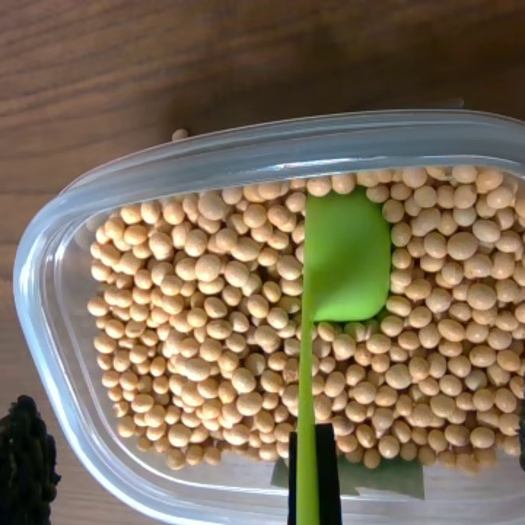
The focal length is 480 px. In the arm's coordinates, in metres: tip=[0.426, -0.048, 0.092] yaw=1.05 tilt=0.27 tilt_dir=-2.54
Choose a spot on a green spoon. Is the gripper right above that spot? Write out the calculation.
Green spoon: at (346, 289)
Where the gripper would land: (310, 325)
Gap right in the picture ≈ 0.010 m
Gap up in the picture ≈ 0.014 m
Picture right, in the arm's axes = (cos(yaw), sin(yaw)) = (cos(1.05), sin(1.05)) = (0.498, 0.867)
Picture up, in the arm's axes = (-sin(yaw), cos(yaw)) = (-0.867, 0.498)
Move = gap right × picture right + gap up × picture up = 0.010 × (0.498, 0.867) + 0.014 × (-0.867, 0.498) = (-0.007, 0.016) m
New position = tip + move = (0.426, -0.048) + (-0.007, 0.016) = (0.419, -0.032) m
Length of the move = √((-0.007)² + 0.016²) = 0.017 m
Lined up (within 0.02 m)? 0.017 < 0.02, so yes
